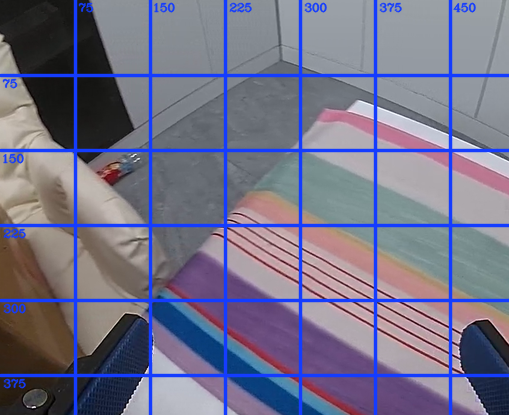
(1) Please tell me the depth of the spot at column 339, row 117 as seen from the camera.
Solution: around 526 millimetres
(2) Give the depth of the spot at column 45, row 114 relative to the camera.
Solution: around 979 millimetres
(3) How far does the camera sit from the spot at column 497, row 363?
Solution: around 71 millimetres
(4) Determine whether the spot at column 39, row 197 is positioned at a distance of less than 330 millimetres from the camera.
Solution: nope
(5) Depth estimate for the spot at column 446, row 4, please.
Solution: around 878 millimetres
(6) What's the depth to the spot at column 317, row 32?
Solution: around 1333 millimetres
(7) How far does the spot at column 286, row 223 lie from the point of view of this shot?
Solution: around 413 millimetres
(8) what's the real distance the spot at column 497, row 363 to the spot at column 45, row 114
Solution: around 1192 millimetres
